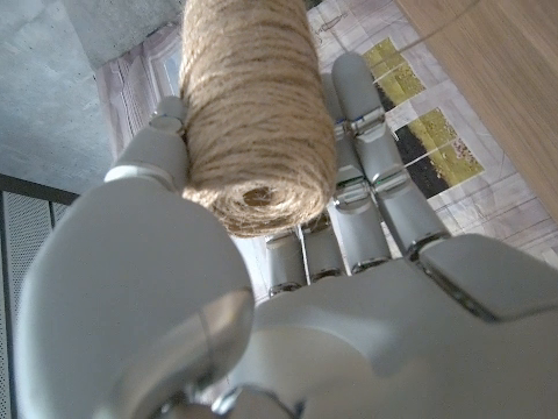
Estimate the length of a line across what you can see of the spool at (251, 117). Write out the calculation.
True span ≈ 5.3 cm
Edge pixels: (184, 120), (328, 114)
Span in pixels = √((328 - 184)² + (120 - 114)²) = 144 px
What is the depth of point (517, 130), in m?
0.428
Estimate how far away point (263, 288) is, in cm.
55.1
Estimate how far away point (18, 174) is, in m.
1.177
